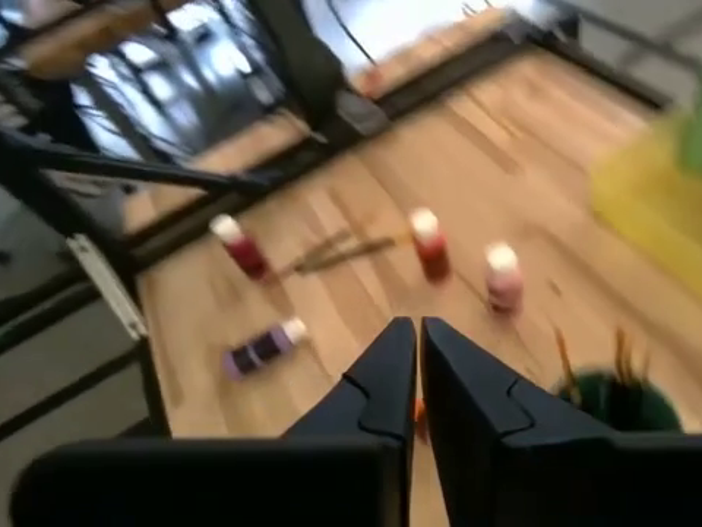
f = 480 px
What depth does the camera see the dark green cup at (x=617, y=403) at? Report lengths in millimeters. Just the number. 331
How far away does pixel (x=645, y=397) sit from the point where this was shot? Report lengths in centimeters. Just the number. 31.4
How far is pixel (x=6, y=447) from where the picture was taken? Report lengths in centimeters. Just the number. 168.2
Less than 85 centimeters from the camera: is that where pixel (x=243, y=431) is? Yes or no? Yes.
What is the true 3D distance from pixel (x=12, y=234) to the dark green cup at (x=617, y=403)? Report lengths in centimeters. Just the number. 276.7
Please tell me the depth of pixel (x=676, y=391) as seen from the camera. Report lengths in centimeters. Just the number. 41.1
